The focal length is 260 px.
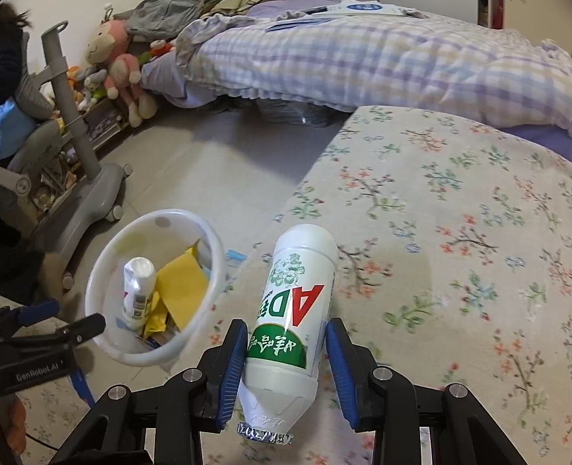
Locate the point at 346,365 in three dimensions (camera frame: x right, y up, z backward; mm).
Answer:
(21, -44, -77)

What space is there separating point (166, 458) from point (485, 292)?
0.22 meters

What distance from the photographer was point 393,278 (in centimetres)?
17.8

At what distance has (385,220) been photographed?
0.21 m

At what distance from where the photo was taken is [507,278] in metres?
0.15

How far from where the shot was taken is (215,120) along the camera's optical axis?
1111 mm

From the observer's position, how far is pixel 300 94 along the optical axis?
534mm

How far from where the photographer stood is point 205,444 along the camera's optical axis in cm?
12.5

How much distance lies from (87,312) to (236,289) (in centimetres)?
19.2

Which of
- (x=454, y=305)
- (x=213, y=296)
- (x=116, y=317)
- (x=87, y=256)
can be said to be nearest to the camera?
(x=454, y=305)

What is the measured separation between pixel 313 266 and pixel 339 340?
0.133ft

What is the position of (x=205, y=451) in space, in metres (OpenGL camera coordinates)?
(-0.056, -0.145, -0.122)

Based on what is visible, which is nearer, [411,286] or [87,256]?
[411,286]

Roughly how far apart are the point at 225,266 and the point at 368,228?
134 millimetres

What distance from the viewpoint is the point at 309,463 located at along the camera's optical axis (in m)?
0.11

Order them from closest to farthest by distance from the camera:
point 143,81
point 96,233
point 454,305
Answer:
point 454,305, point 96,233, point 143,81

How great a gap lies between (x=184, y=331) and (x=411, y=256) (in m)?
0.20

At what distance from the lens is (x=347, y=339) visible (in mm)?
93

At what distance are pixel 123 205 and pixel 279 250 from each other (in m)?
0.97

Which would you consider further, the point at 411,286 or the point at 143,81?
the point at 143,81

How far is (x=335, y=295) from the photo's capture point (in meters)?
0.18

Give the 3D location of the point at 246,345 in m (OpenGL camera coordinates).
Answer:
(-0.018, -0.051, -0.109)
